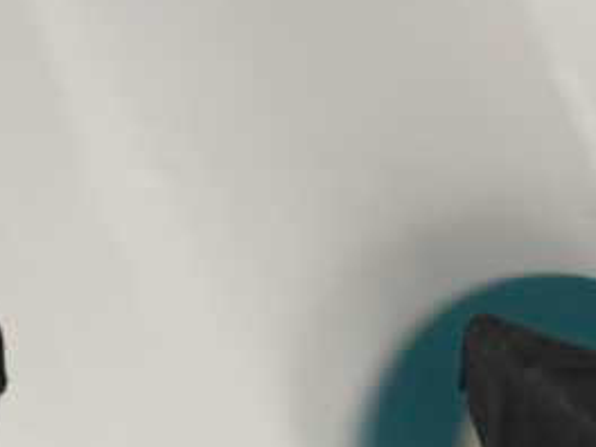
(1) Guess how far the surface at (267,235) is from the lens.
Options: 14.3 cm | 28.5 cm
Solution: 28.5 cm
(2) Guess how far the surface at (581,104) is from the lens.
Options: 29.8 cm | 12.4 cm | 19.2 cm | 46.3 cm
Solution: 29.8 cm
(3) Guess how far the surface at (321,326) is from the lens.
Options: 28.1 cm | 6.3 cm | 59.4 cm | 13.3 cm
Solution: 28.1 cm
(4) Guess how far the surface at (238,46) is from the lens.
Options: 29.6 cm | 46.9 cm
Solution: 29.6 cm
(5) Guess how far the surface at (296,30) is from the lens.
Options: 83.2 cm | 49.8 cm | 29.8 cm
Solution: 29.8 cm
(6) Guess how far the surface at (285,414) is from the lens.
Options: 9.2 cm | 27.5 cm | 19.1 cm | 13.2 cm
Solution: 27.5 cm
